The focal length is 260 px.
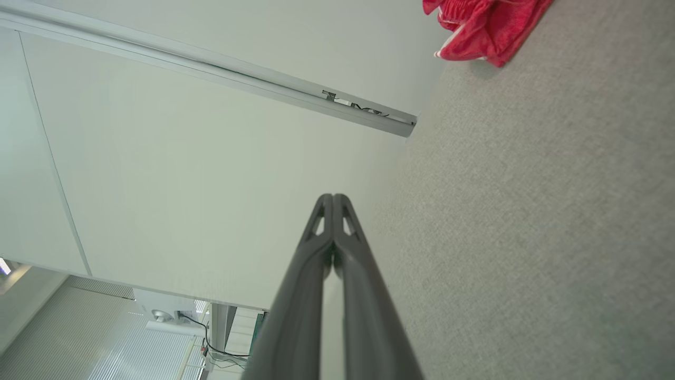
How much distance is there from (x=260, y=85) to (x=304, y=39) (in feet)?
0.50

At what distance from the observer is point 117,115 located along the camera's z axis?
2.252 feet

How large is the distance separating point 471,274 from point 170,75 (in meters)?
0.76

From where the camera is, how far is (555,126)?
163 millimetres

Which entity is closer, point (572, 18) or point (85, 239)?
point (572, 18)

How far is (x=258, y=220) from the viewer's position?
35.23 inches

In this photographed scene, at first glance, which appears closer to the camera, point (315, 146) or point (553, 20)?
point (553, 20)

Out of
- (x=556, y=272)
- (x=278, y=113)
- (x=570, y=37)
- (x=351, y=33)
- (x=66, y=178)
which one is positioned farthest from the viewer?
(x=66, y=178)

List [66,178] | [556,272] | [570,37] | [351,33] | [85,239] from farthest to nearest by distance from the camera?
[85,239]
[66,178]
[351,33]
[570,37]
[556,272]

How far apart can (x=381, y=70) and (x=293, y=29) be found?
0.22 metres

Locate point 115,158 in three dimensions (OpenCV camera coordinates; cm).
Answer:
(-66.2, -8.6, 76.1)

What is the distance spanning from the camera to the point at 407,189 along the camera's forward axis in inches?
13.82

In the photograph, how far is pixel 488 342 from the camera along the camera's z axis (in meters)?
0.17

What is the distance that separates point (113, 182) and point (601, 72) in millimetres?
1097

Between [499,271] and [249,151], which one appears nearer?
[499,271]

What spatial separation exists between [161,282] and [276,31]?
112.2 centimetres

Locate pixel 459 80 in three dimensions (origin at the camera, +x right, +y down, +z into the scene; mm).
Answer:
(145, -124, 299)

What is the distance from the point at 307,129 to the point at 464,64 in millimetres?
465

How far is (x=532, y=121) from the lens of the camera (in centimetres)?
18.1

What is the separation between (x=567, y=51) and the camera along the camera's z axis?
0.544ft

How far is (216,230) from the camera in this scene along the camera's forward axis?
0.93 metres

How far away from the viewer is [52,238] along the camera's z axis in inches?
38.55

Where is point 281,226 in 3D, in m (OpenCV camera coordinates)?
(-0.191, 0.141, 0.913)
